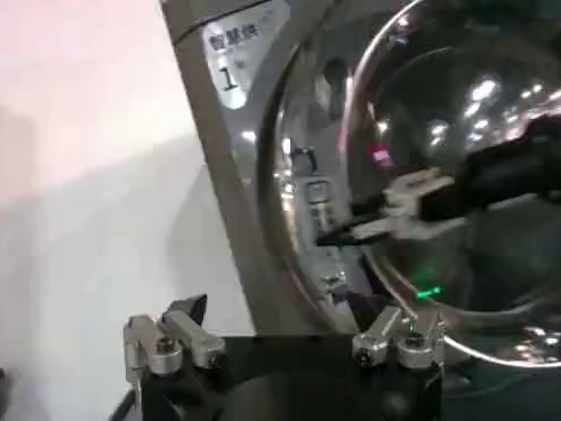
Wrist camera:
Along the camera's viewing axis, the point at (434, 79) is 52 centimetres out.
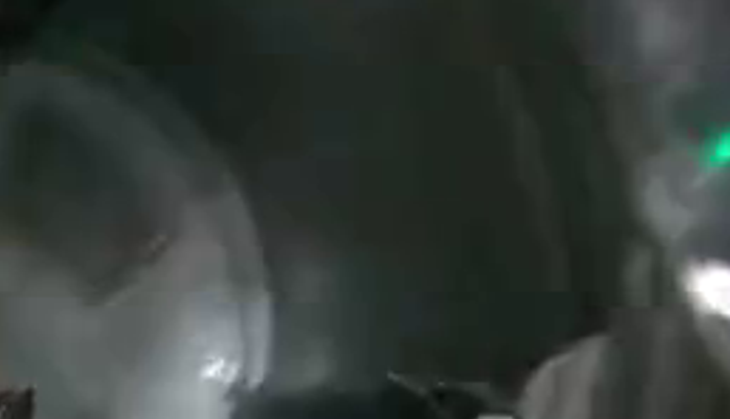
Along the camera's viewing axis, the dark drum seen at (258, 140) is 45 centimetres out.
